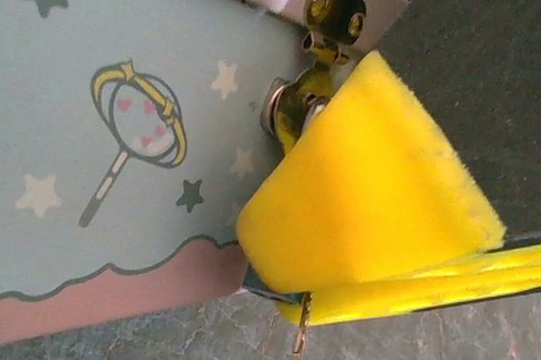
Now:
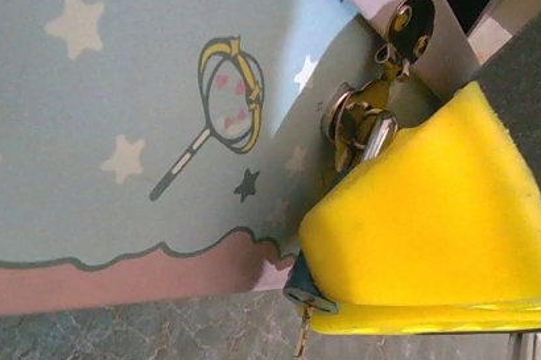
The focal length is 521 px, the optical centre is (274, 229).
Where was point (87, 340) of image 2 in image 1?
[127, 330]
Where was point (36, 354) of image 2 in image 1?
[81, 344]
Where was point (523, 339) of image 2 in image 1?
out of view
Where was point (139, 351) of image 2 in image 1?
[177, 335]
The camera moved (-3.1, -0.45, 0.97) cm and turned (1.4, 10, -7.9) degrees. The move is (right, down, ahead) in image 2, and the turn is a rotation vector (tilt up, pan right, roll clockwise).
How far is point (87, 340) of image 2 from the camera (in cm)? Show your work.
Match in image 1: (127, 330)
Lens distortion: small
Corrected for the turn = (127, 330) rotated by (-1.4, -10, 7.9) degrees = (7, 322)
Parallax in x = 7 − 87 = -80 px
Pixels from centre = 7 − 274 = -267 px
Depth = (focal length × move right − pixels from centre × move ahead) / parallax = (521 × (-3.1) − (-267) × 0.97) / (-80) = (-1615.1 − (-258.99)) / (-80) = -1356.11 / (-80) = 17.0 cm
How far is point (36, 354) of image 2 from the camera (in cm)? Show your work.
Match in image 1: (81, 344)
Lens distortion: small
Corrected for the turn = (81, 344) rotated by (-1.4, -10, 7.9) degrees = (-49, 331)
Parallax in x = -49 − 36 = -85 px
Pixels from centre = -49 − 274 = -323 px
Depth = (focal length × move right − pixels from centre × move ahead) / parallax = (521 × (-3.1) − (-323) × 0.97) / (-85) = (-1615.1 − (-313.31)) / (-85) = -1301.79 / (-85) = 15.3 cm
